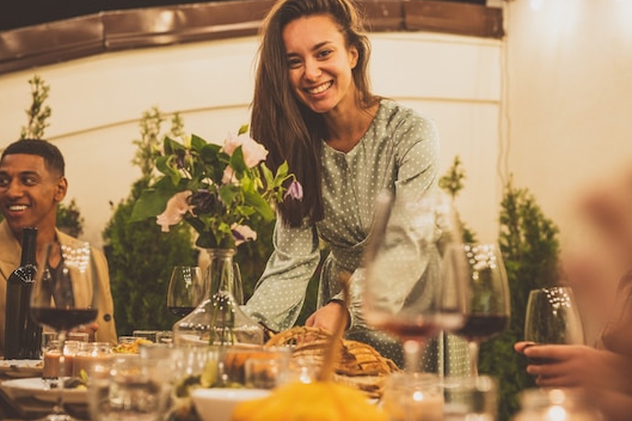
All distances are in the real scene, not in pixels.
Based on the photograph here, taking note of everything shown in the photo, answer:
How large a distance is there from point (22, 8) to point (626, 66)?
351cm

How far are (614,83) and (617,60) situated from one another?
0.13m

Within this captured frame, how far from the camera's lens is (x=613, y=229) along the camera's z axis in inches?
28.1

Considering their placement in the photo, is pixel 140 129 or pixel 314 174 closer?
pixel 314 174

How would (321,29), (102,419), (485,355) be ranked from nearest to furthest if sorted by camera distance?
1. (102,419)
2. (321,29)
3. (485,355)

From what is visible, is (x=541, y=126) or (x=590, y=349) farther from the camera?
(x=541, y=126)

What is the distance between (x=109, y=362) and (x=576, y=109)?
4.54 m

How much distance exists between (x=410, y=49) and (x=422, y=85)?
23cm

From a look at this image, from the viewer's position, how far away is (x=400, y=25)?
5.62 meters

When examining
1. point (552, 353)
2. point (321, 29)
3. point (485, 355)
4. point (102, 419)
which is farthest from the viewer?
point (485, 355)

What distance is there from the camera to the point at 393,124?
2.72 m

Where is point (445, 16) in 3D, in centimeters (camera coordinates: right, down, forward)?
(77, -116, 565)

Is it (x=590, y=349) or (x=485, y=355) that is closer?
(x=590, y=349)

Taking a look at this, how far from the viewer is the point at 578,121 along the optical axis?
5342mm

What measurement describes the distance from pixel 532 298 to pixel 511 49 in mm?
4513

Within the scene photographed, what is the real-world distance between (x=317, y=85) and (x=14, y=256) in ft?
4.64

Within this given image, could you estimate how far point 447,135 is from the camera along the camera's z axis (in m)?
5.80

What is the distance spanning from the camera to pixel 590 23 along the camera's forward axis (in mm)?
5375

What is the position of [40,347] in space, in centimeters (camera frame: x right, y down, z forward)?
(-81, 40, 277)

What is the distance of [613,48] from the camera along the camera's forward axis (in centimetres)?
519

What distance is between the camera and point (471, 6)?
18.8 feet

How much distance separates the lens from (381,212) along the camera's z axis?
112 centimetres

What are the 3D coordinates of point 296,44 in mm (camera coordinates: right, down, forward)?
(-54, -468, 2675)
